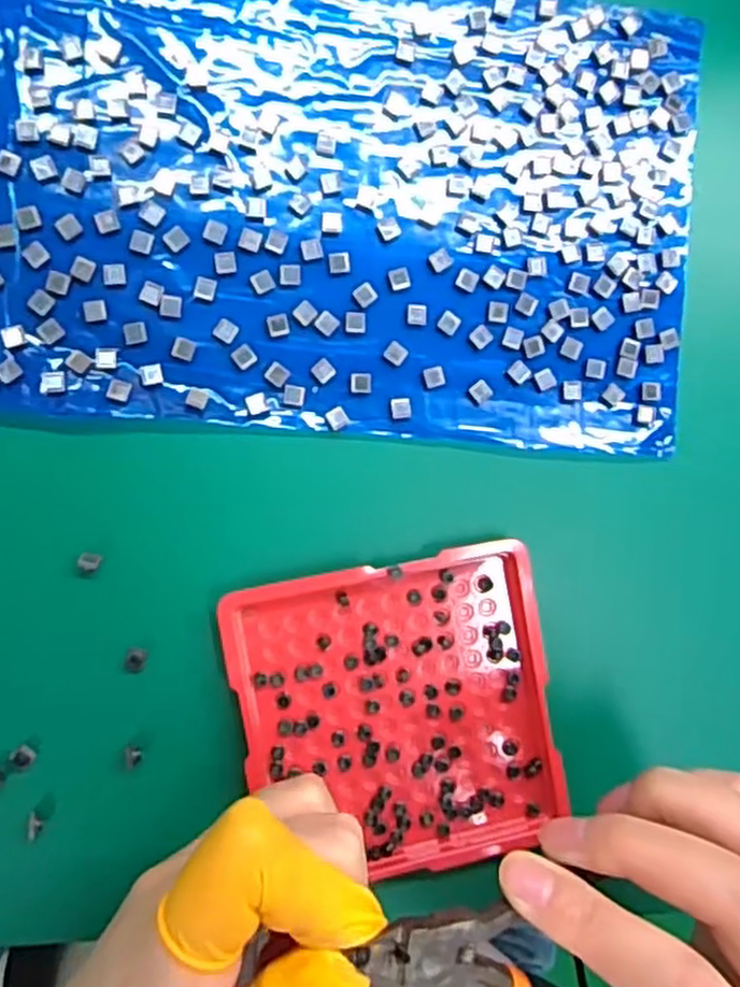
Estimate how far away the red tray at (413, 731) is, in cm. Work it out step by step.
Endpoints: (244, 735), (547, 680)
Physical size ~ 9.9 cm
Size in pixels = sqrt((547 - 244)**2 + (735 - 680)**2) = 308 px
Focal length ~ 780 px
Distance from the camera = focal length * physical size / size in pixels = 780 * 9.9 / 308 = 25.1 cm
